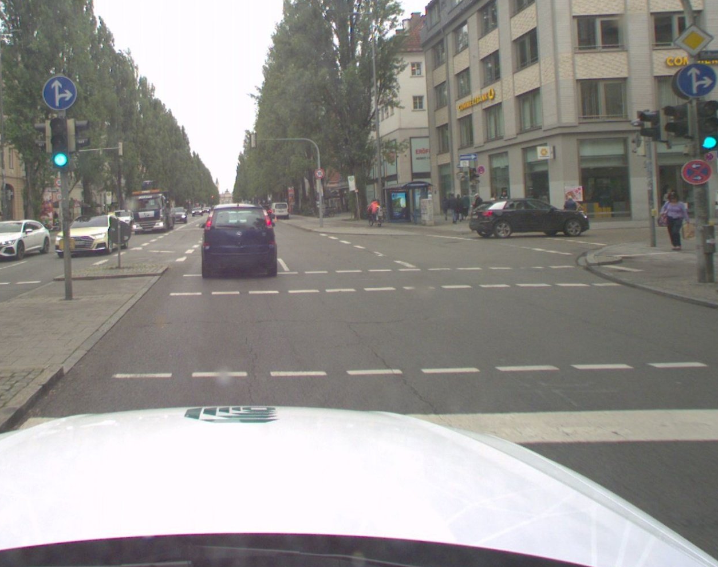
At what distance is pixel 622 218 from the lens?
33.0 metres

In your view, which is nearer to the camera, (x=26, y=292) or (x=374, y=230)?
(x=26, y=292)

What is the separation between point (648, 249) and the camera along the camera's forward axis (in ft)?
58.4

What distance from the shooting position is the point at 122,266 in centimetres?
1332

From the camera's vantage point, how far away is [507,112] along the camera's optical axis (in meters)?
36.6

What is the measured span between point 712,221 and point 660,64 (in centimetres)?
824

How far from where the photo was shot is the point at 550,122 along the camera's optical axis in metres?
32.4

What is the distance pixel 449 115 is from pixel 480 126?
5287 millimetres

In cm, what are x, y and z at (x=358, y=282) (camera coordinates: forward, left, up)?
(1117, 13, 3)

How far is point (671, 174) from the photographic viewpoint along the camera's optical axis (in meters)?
38.1

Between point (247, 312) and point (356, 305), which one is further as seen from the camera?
point (356, 305)

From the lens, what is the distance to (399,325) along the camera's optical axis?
24.5 ft

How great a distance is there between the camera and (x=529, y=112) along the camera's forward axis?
35.1 meters

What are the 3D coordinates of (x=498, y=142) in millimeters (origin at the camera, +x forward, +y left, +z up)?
(38044, -8536, 9102)

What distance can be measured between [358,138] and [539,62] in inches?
566

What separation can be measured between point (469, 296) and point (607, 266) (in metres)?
5.69

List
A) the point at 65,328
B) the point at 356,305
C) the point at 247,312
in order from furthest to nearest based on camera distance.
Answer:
the point at 356,305
the point at 247,312
the point at 65,328

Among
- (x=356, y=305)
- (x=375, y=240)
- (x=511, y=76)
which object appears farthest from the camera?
(x=511, y=76)

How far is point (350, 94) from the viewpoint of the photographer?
136 feet

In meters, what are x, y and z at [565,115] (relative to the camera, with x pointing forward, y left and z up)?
(31.44, -10.29, 8.83)

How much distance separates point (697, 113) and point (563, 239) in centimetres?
1720

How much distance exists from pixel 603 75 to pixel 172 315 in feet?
99.5

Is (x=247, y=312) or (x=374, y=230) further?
(x=374, y=230)
